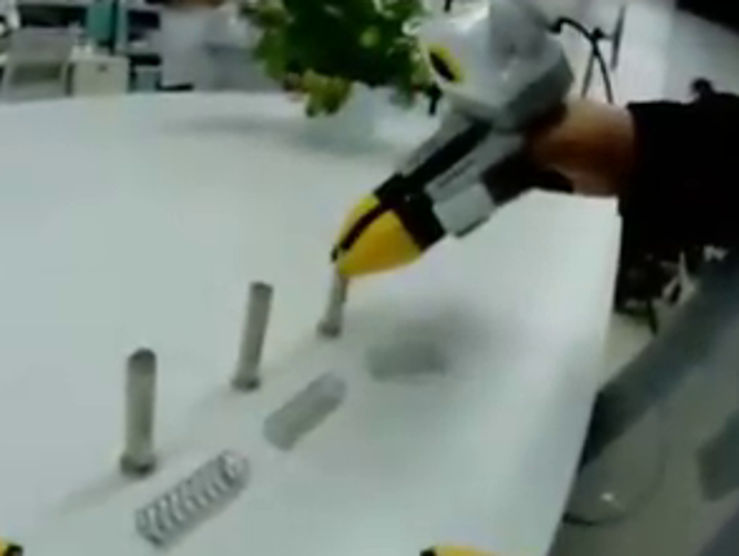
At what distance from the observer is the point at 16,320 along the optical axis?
27.0cm

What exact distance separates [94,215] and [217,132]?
0.519 m

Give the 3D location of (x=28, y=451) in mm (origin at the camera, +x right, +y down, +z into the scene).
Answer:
(-145, 77, 189)

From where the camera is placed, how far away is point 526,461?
0.281 metres

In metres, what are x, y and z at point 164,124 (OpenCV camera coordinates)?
(-0.372, -0.294, 0.918)

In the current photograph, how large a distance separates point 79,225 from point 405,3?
673 millimetres

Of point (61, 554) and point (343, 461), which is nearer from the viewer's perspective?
point (61, 554)

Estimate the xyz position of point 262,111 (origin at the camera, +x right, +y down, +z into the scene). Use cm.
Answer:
(-24.7, -40.7, 124.2)

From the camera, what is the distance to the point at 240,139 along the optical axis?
90.2 centimetres

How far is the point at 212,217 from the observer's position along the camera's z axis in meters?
0.502

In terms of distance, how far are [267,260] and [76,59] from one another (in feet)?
9.591

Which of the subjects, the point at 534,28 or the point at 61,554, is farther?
the point at 534,28

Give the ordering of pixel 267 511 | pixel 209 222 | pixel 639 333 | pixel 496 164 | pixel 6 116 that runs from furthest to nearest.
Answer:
pixel 639 333
pixel 6 116
pixel 209 222
pixel 496 164
pixel 267 511

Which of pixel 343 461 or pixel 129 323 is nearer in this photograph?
pixel 343 461

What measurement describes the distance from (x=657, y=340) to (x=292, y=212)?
0.387 m

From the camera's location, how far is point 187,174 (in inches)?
24.84

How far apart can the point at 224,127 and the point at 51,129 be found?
0.342 meters

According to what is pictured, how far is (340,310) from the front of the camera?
33.8cm

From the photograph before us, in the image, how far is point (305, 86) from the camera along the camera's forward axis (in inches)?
35.13

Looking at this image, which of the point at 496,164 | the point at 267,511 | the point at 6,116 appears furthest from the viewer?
the point at 6,116

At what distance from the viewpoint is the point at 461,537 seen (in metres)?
0.221

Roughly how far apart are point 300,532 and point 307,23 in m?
0.819

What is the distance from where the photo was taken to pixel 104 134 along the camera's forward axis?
781mm
